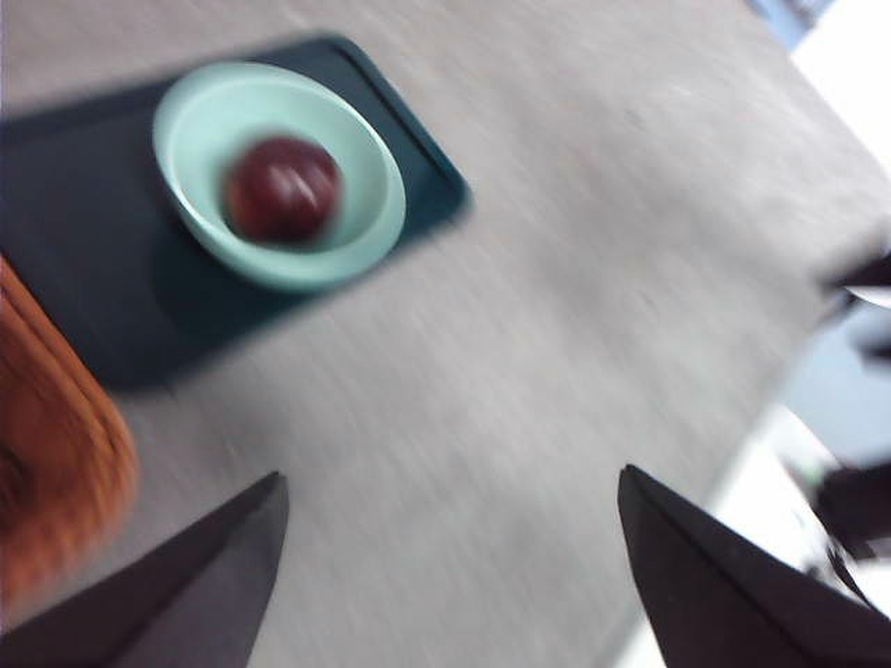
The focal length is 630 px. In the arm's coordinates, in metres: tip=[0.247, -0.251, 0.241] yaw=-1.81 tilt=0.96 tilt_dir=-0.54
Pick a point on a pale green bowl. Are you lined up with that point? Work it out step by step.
Pale green bowl: at (227, 105)
Spot straight below the gripper: (276, 621)
Offset right in the image ~ -0.072 m
Offset up in the image ~ 0.249 m
Image right, in the arm's axes = (cos(yaw), sin(yaw)) = (cos(-1.81), sin(-1.81)) = (-0.237, -0.972)
Image up, in the arm's axes = (-sin(yaw), cos(yaw)) = (0.972, -0.237)
Move = offset right * image right + offset up * image up = -0.072 * (-0.237, -0.972) + 0.249 * (0.972, -0.237) = (0.259, 0.011) m
Goal = tip + move = (0.247, -0.251) + (0.259, 0.011) = (0.506, -0.240) m
Length of the move = sqrt(0.259**2 + 0.011**2) = 0.259 m
Lined up (within 0.02 m)? 0.259 >= 0.02, so no
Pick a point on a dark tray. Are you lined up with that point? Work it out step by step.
Dark tray: at (98, 242)
Spot straight below the gripper: (276, 621)
Offset right in the image ~ -0.118 m
Offset up in the image ~ 0.173 m
Image right, in the arm's axes = (cos(yaw), sin(yaw)) = (cos(-1.81), sin(-1.81)) = (-0.237, -0.972)
Image up, in the arm's axes = (-sin(yaw), cos(yaw)) = (0.972, -0.237)
Move = offset right * image right + offset up * image up = -0.118 * (-0.237, -0.972) + 0.173 * (0.972, -0.237) = (0.196, 0.074) m
Goal = tip + move = (0.247, -0.251) + (0.196, 0.074) = (0.443, -0.177) m
Length of the move = sqrt(0.196**2 + 0.074**2) = 0.210 m
Lined up (within 0.02 m)? 0.210 >= 0.02, so no
